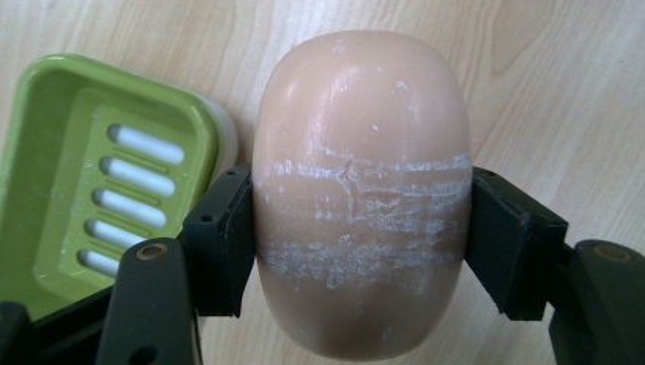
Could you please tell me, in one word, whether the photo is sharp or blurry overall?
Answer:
Sharp
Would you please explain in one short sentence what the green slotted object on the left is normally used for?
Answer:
It is normally used to hold a bar of soap and let water drain away.
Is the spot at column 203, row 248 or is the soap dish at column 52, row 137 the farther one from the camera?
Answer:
The soap dish at column 52, row 137, I'd say.
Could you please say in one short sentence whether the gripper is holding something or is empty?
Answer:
The gripper is holding a rounded, tan object between its jaws.
